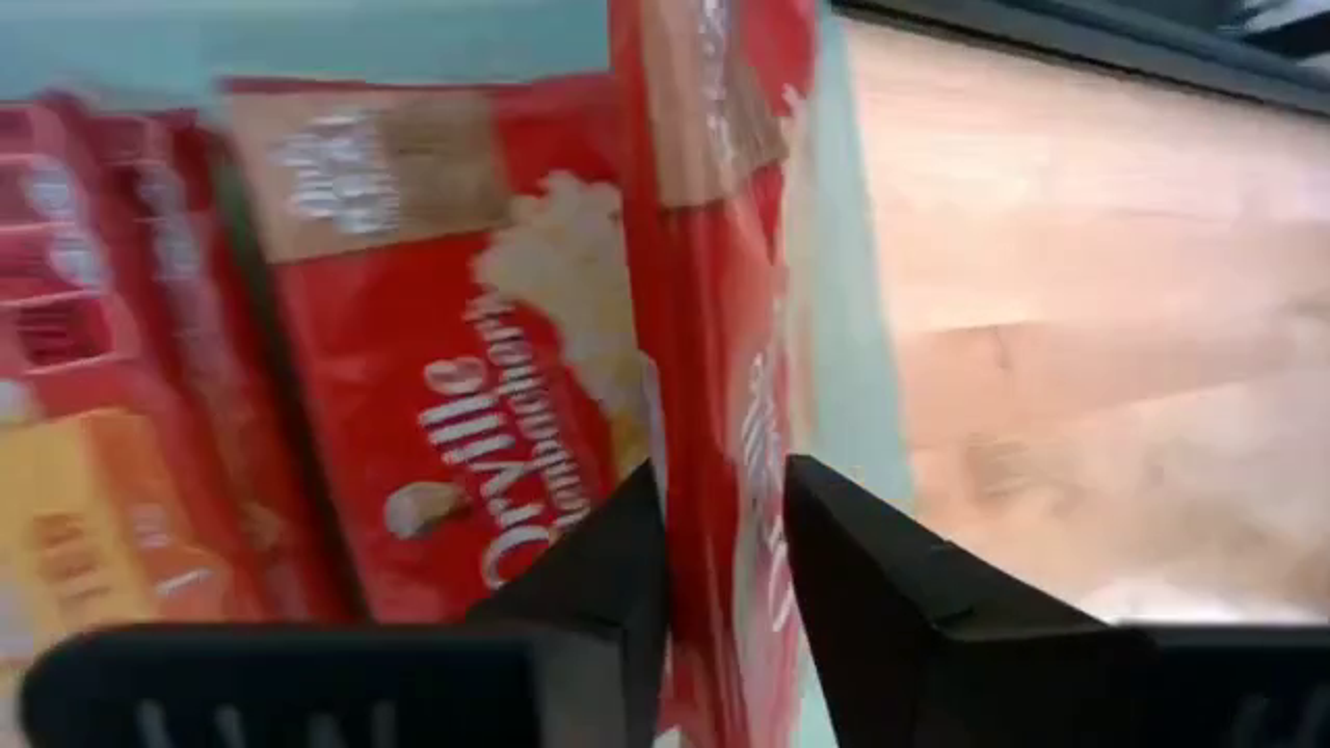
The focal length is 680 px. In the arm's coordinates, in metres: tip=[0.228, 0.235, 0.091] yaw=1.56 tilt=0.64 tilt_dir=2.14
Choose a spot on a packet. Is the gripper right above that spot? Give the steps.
Packet: at (437, 190)
Spot straight below the gripper: (599, 463)
Offset right in the image ≈ -0.035 m
Offset up in the image ≈ 0.057 m
Image right, in the arm's axes = (cos(yaw), sin(yaw)) = (cos(1.56), sin(1.56)) = (0.011, 1.000)
Image up, in the arm's axes = (-sin(yaw), cos(yaw)) = (-1.000, 0.011)
Move = offset right × image right + offset up × image up = -0.035 × (0.011, 1.000) + 0.057 × (-1.000, 0.011) = (-0.057, -0.034) m
New position = tip + move = (0.228, 0.235) + (-0.057, -0.034) = (0.171, 0.201) m
Distance to move = √((-0.057)² + (-0.034)²) = 0.066 m
Lined up (within 0.02 m)? 0.066 ≥ 0.02, so no
